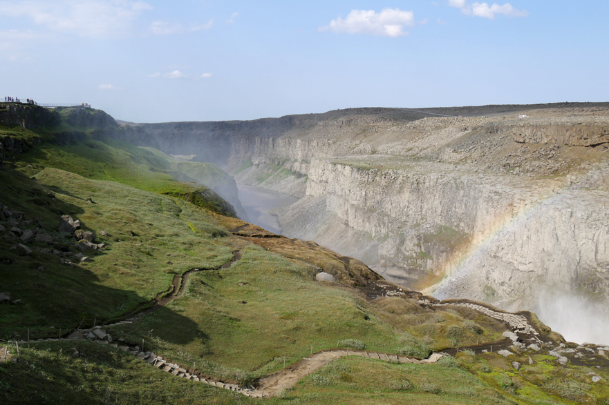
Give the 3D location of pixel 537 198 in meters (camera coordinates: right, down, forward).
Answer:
(33.95, -0.60, 63.26)

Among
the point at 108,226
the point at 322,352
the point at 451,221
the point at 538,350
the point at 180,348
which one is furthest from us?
the point at 451,221

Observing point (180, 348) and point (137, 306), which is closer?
point (180, 348)

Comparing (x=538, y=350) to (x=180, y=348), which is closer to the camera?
(x=180, y=348)

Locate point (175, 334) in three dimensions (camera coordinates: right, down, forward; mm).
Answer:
(-8684, 8871, 29094)

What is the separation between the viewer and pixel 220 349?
29188 mm

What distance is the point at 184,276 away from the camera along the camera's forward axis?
43.0m

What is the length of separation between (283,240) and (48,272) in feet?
165

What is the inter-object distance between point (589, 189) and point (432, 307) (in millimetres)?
31395

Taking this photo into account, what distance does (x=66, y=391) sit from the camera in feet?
57.6

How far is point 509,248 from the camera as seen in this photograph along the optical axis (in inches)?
2508

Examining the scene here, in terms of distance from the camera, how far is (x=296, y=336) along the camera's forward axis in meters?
34.0

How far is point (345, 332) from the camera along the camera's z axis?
36776 millimetres

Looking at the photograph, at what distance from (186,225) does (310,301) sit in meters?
32.2

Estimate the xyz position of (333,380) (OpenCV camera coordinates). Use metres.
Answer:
(1.85, 11.38, 27.68)

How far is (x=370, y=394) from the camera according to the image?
86.6 ft

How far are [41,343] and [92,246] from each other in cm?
2181

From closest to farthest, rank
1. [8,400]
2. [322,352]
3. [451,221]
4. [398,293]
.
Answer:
1. [8,400]
2. [322,352]
3. [398,293]
4. [451,221]

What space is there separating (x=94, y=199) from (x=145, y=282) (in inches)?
1291

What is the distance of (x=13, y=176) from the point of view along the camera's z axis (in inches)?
2067

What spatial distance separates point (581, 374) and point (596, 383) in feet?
4.46

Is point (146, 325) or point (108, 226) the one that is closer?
point (146, 325)

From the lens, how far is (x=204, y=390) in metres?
22.4
